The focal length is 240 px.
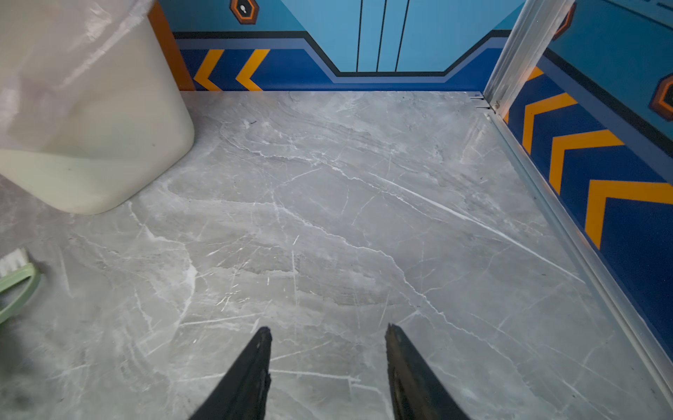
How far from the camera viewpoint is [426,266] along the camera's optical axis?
0.763ft

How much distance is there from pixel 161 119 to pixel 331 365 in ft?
1.006

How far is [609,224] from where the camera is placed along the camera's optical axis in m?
0.281

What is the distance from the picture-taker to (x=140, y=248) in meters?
0.248

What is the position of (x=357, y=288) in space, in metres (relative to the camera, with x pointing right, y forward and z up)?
(0.027, 0.220, -0.075)

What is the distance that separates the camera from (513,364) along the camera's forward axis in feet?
0.603

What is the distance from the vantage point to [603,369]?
7.15 inches

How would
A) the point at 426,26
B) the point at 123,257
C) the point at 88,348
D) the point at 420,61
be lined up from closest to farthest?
1. the point at 88,348
2. the point at 123,257
3. the point at 426,26
4. the point at 420,61

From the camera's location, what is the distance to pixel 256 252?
0.244m

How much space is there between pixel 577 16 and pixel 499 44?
3.87 inches

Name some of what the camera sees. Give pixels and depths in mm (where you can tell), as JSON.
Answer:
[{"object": "cream bin", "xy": [91, 127], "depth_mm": 222}, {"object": "white-bristled brush", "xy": [14, 277]}]

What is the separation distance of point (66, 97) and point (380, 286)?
310 mm

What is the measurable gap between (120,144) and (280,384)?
27.2 cm

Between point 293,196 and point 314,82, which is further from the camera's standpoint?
point 314,82

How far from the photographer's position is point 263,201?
283 mm

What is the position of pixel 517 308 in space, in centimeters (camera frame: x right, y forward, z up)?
(16.8, 20.9, -8.8)

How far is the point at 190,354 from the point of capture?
19.1 cm

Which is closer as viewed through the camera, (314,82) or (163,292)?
(163,292)
